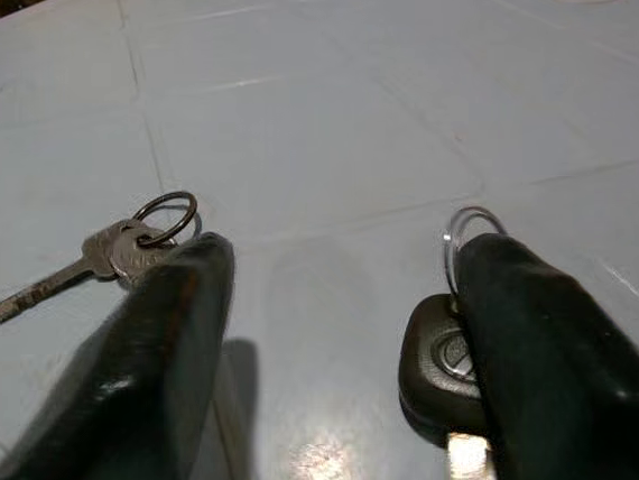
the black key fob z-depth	0.10 meters.
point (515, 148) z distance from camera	0.18 meters.
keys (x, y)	(105, 247)
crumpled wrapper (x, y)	No crumpled wrapper in view.
